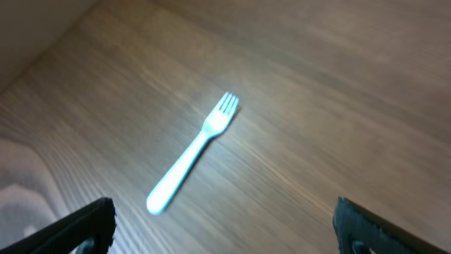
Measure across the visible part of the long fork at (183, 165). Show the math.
Physical span ≈ 16.8 cm
Opposite edges: (149, 212), (236, 96)
Span in the image = √((236 - 149)² + (212 - 96)²) = 145 px
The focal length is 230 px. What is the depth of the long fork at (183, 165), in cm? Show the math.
Depth = focal length · physical span / span in the image = 230 · 16.8 / 145 = 26.6 cm
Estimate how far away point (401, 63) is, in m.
0.264
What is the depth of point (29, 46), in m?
0.358
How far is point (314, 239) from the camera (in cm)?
22.0
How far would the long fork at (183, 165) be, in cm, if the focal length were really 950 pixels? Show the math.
Depth = focal length · physical span / span in the image = 950 · 16.8 / 145 = 110.1 cm
